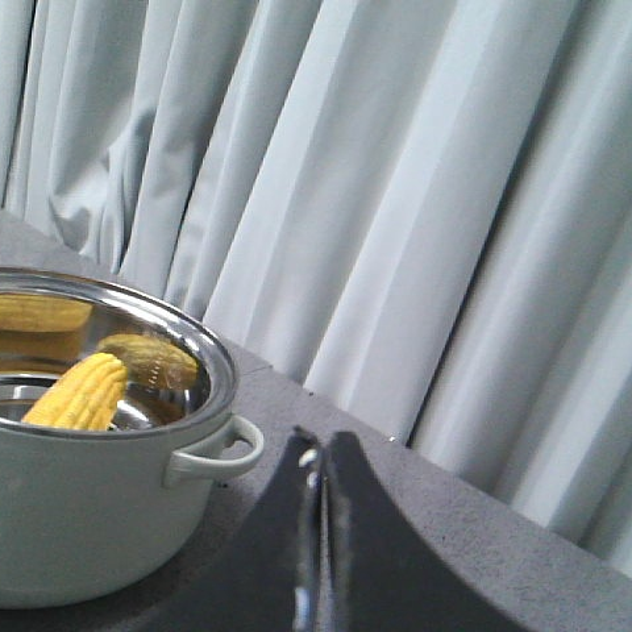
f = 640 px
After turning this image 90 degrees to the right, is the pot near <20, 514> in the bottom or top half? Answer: Top.
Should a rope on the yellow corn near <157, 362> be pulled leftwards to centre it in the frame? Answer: No.
